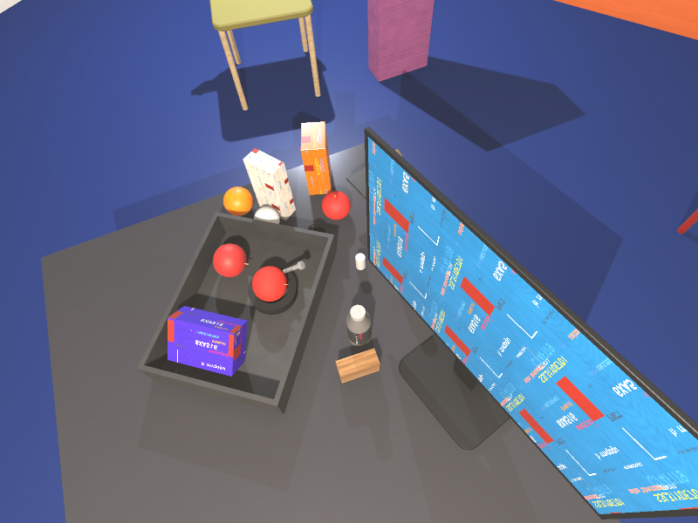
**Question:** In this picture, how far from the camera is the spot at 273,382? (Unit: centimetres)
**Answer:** 96.3

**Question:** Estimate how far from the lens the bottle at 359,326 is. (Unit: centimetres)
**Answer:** 91.0

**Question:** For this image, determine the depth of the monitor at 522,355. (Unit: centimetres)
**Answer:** 64.0

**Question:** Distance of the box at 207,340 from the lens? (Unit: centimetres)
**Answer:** 91.9

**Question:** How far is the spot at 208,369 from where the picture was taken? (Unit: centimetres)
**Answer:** 94.0

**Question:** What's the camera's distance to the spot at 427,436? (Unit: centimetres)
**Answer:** 89.7

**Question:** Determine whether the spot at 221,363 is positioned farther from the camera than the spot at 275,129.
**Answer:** no

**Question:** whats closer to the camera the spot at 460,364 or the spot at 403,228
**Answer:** spot at 403,228

